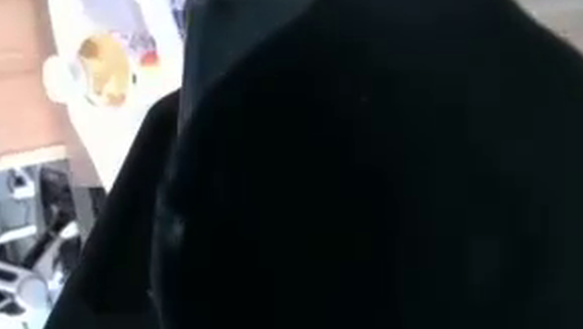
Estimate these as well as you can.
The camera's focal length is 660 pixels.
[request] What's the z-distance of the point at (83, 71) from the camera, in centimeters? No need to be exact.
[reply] 55 cm
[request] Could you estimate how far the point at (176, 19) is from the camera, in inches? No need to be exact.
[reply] 21 in
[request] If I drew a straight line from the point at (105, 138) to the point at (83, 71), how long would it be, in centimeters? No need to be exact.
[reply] 11 cm
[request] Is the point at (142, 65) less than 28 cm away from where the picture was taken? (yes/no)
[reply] no
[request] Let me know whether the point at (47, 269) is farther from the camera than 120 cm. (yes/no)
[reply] yes
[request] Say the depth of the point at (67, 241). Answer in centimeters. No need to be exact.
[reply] 215 cm
